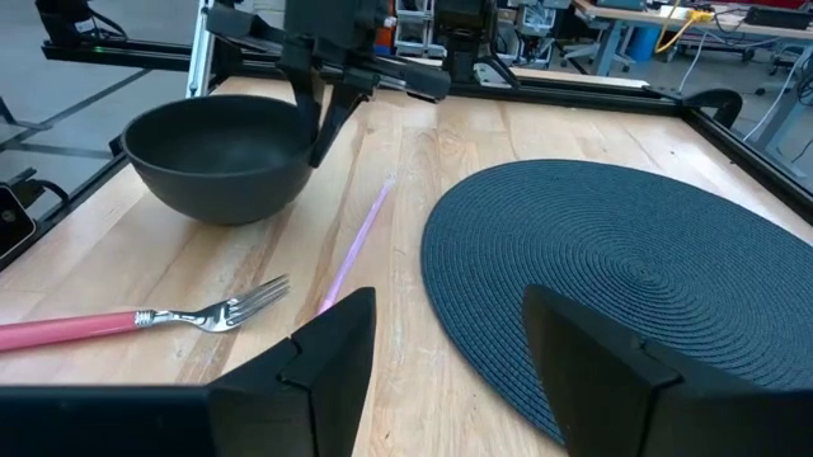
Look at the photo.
Question: Cropping steadily from the right border, which object starts losing pixels first: the thin pink straw at (348, 259) or the fork at (226, 315)?
Answer: the thin pink straw

Question: Which object has less sideways clearance from the picture's left border, the thin pink straw at (348, 259) or the fork at (226, 315)?
Answer: the fork

